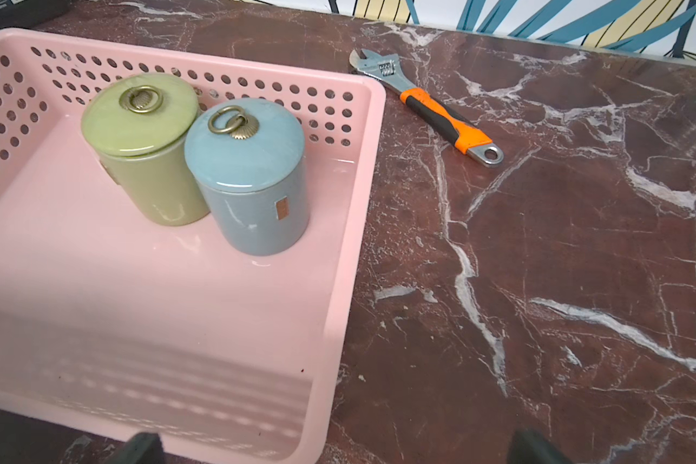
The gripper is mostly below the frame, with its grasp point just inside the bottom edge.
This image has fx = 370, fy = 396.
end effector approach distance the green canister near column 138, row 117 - 19 centimetres.
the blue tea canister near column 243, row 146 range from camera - 23 centimetres.
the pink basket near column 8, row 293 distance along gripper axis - 17 centimetres.
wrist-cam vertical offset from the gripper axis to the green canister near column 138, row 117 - Up by 5 centimetres.
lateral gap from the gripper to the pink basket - Left by 26 centimetres.
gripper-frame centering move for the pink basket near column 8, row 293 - Left by 26 centimetres, down by 7 centimetres.
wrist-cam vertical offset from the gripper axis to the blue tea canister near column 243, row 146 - Up by 3 centimetres.
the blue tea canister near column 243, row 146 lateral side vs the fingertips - Left.
